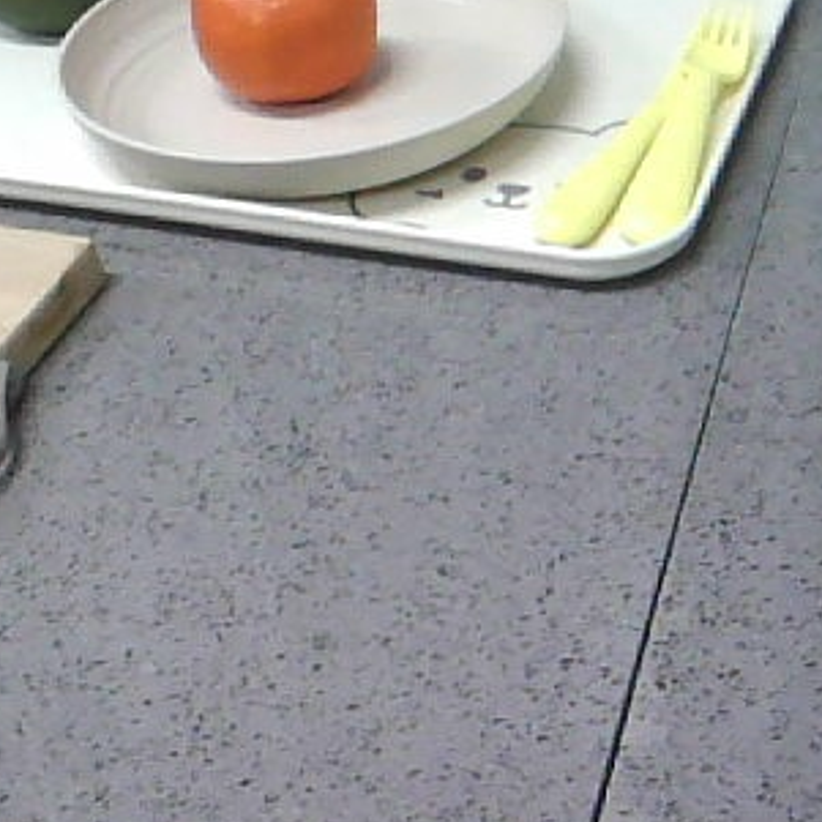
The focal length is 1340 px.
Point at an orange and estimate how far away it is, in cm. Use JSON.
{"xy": [282, 42], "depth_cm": 50.5}
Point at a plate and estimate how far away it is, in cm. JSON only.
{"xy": [465, 53], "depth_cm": 57.0}
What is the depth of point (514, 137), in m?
0.516
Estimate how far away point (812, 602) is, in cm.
34.6
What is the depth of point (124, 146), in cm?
48.6
